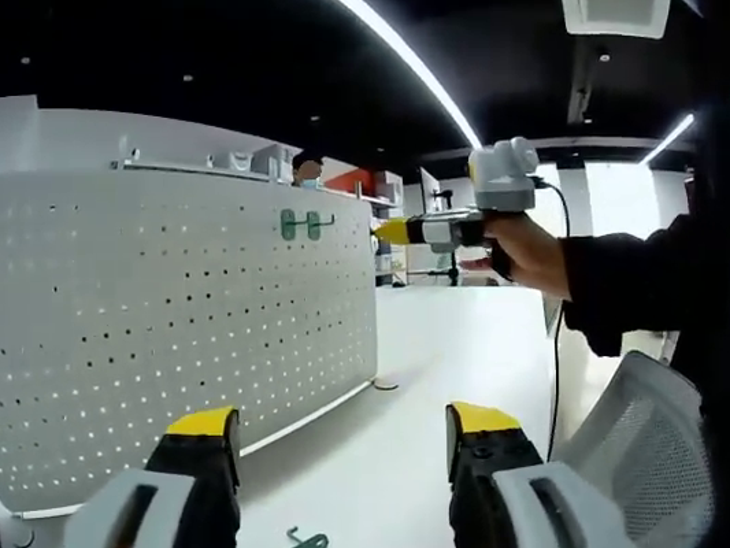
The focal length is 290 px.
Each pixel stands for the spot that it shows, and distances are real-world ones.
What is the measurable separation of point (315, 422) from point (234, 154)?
267.4cm

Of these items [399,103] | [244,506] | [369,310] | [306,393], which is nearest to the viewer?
[244,506]

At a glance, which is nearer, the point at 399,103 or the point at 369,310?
the point at 369,310

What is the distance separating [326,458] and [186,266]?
0.981ft

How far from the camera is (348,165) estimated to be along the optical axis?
184.72 inches

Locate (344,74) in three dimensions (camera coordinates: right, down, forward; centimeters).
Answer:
(-16.6, -203.4, 246.0)

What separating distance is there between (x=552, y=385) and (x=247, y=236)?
0.596m

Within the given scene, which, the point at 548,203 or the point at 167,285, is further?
the point at 548,203

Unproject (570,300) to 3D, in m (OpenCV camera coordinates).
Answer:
(0.220, 0.028, 0.252)

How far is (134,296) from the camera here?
0.728 feet

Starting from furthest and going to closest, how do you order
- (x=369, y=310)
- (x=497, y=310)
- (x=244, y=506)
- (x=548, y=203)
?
1. (x=548, y=203)
2. (x=497, y=310)
3. (x=369, y=310)
4. (x=244, y=506)

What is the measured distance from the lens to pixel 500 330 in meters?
0.864

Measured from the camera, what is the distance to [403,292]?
1837mm

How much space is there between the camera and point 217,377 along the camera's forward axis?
299mm

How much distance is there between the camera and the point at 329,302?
0.466 m

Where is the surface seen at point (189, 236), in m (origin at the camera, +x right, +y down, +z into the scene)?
(-0.190, -0.041, 0.274)

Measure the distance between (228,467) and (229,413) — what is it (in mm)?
29

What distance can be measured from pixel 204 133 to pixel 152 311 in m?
3.014

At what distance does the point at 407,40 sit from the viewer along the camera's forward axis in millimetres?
1713

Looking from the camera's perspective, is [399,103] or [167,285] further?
[399,103]

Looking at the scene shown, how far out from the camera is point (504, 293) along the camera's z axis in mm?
1538

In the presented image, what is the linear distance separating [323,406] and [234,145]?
3.137 metres

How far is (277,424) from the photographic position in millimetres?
373
